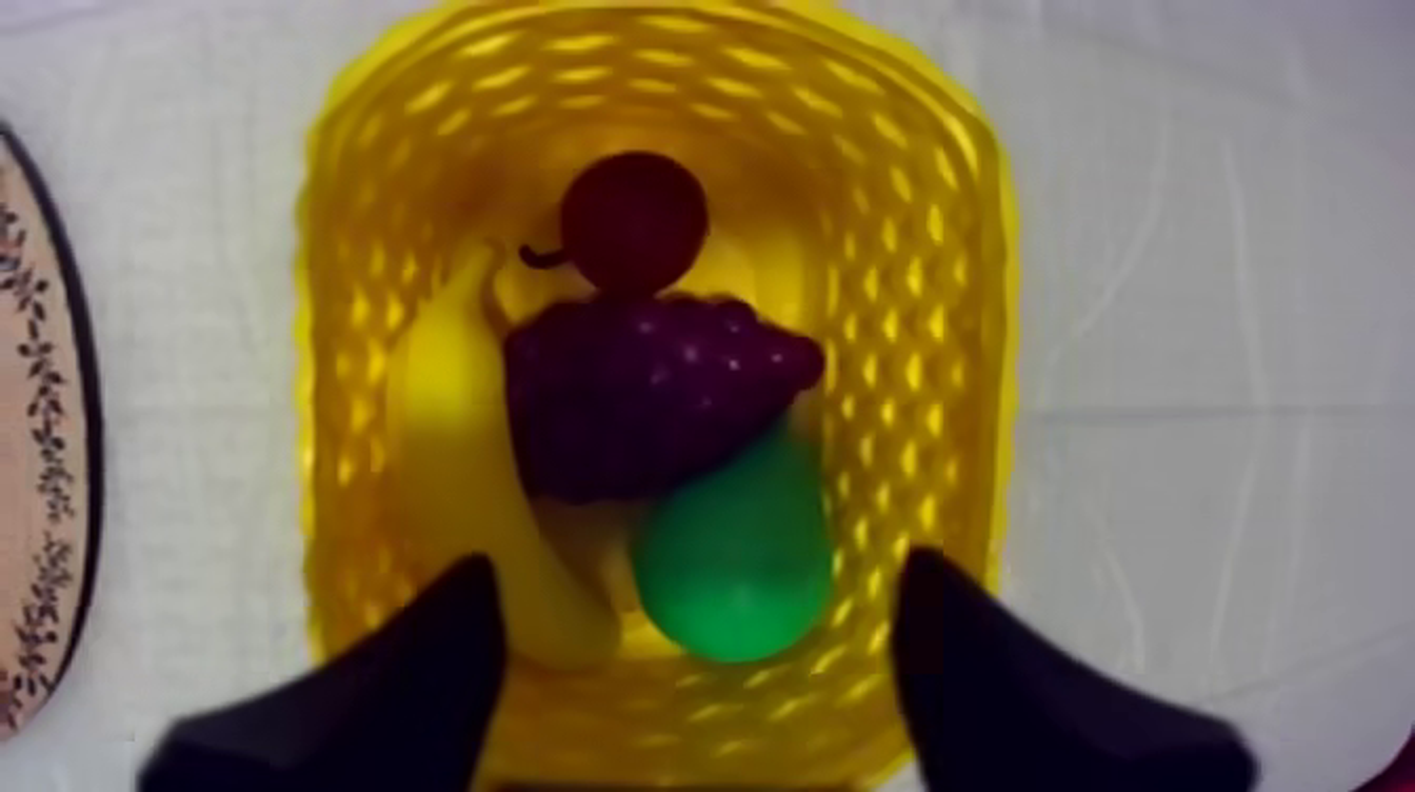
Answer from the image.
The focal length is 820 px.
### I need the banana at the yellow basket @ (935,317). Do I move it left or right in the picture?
right

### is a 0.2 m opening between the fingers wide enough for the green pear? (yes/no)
yes

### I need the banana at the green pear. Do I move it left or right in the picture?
right

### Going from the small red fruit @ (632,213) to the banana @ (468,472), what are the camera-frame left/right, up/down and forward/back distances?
left by 0.041 m, then down by 0.075 m, then back by 0.030 m

